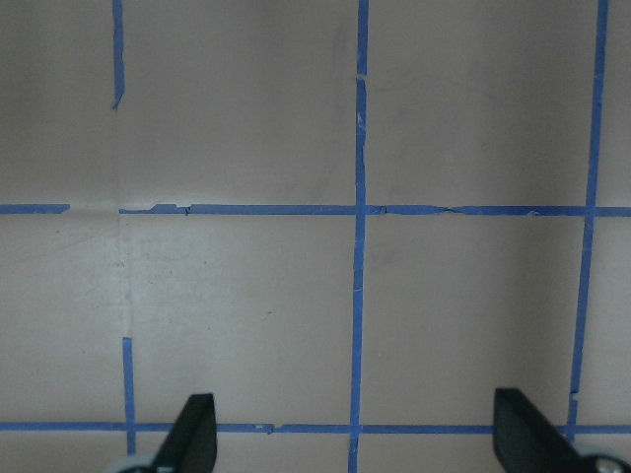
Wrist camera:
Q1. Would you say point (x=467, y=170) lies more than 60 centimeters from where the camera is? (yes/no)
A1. No.

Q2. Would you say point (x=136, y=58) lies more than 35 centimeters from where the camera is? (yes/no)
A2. Yes.

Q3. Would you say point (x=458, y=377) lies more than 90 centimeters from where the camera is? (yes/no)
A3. No.

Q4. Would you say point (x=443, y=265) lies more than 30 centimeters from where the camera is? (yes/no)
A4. Yes.

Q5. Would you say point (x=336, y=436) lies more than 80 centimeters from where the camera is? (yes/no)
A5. No.

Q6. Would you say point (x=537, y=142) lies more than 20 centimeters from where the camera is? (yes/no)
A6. Yes.

